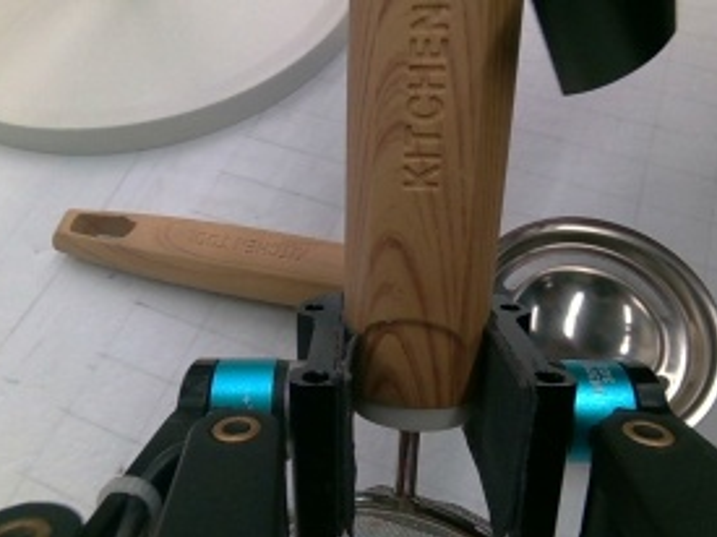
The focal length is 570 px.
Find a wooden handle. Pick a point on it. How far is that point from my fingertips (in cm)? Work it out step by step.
Where the fingertips would meet: at (400, 350), depth ≈ 11.4 cm
Wooden handle: at (191, 246), depth ≈ 17.1 cm
Forward = object depth − fingertip depth = 17.1 − 11.4 = 5.7 cm
Right of the fingertips ≈ -5.8 cm
Down from the fingertips ≈ -2.8 cm
Distance = √(forward² + right² + down²) = √(5.7² + (-5.8)² + (-2.8)²) = 8.6 cm
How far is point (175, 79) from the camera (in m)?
0.216
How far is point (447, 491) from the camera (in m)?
0.148
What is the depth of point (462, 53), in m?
0.072
